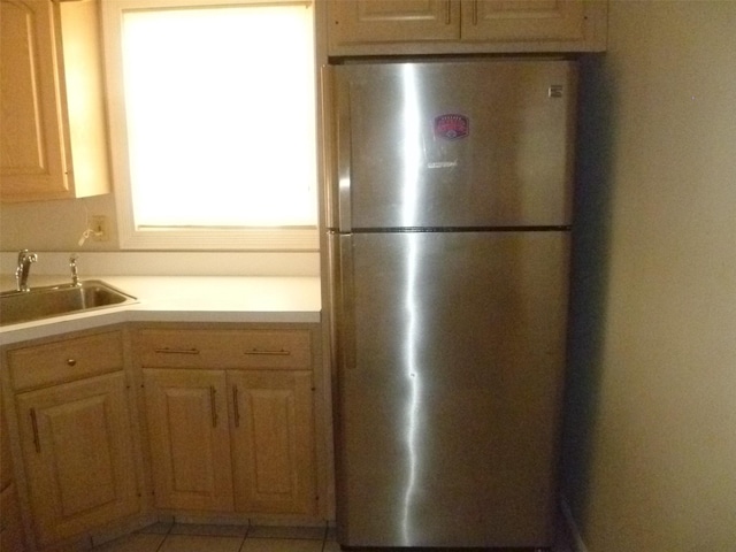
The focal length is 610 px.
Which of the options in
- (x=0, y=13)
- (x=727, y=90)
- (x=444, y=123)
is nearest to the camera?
(x=727, y=90)

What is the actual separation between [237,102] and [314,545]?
1.70 m

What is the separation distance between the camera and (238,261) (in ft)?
8.43

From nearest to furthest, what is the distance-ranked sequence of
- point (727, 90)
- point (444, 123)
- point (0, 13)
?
point (727, 90) < point (444, 123) < point (0, 13)

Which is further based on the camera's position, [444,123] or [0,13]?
[0,13]

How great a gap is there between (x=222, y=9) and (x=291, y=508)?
1.89m

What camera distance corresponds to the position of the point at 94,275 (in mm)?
2586

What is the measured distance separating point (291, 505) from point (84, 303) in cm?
113

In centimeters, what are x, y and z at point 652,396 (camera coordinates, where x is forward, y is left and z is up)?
(151, -70, -29)

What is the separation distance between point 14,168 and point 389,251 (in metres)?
1.39

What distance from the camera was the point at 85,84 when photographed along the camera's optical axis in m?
2.32

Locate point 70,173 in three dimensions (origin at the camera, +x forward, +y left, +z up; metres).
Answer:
(2.22, 1.07, 0.37)

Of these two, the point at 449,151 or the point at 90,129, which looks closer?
the point at 449,151

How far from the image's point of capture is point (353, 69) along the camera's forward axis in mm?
1683

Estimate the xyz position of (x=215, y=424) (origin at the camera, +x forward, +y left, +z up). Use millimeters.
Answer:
(2076, 514, -503)

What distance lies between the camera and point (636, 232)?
63.1 inches

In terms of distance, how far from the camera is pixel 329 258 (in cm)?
185

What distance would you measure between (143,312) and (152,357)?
0.52ft

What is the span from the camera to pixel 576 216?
203 cm

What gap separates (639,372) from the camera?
1580 millimetres

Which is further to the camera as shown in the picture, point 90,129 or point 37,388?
point 90,129

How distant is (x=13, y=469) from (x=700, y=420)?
6.31ft

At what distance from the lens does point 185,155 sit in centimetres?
254
